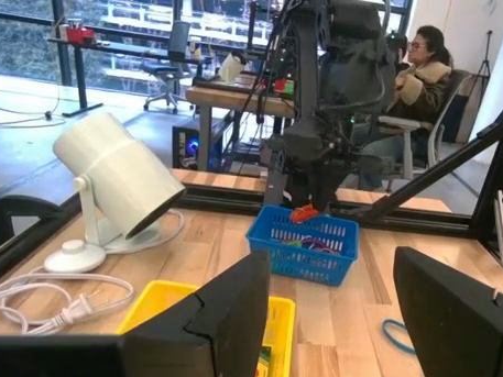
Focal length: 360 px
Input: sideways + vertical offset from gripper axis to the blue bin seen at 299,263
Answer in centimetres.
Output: 1.7 left, then 19.1 down
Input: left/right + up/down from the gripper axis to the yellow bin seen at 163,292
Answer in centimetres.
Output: 15.8 left, then 16.2 down
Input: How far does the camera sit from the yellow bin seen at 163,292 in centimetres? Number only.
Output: 37.2
